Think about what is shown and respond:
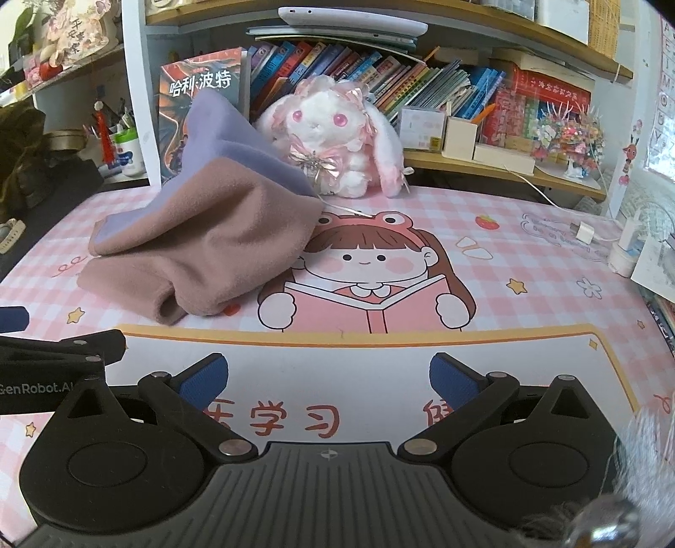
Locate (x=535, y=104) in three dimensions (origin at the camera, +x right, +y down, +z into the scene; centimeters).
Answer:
(39.9, -33.6, 43.1)

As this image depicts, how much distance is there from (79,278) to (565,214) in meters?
0.755

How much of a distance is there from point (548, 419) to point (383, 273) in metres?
0.263

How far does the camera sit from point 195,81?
1.299ft

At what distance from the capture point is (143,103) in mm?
417

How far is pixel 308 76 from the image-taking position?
46.7cm

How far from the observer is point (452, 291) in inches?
11.59

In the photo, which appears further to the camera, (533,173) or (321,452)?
(533,173)

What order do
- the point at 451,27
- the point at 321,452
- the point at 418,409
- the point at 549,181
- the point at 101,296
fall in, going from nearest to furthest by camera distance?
the point at 321,452
the point at 418,409
the point at 101,296
the point at 451,27
the point at 549,181

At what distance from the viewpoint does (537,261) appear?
0.336 m

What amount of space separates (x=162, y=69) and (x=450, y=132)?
1.689ft

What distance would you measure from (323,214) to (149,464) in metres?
0.384

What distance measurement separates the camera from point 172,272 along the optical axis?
0.272 m

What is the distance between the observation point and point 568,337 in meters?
0.241

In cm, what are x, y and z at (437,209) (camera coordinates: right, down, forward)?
(16.1, -10.3, 42.8)

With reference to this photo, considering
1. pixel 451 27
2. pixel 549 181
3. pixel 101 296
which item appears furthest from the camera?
pixel 549 181

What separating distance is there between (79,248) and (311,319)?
1.255ft

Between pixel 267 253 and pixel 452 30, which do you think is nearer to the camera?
pixel 267 253

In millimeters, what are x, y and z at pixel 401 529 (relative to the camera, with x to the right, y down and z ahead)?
(11, 38, 36)

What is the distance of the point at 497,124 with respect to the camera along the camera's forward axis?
0.466m

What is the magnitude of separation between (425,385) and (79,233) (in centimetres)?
53.8

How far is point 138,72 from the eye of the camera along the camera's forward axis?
1.236ft

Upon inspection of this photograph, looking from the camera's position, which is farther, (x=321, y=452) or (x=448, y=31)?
(x=448, y=31)
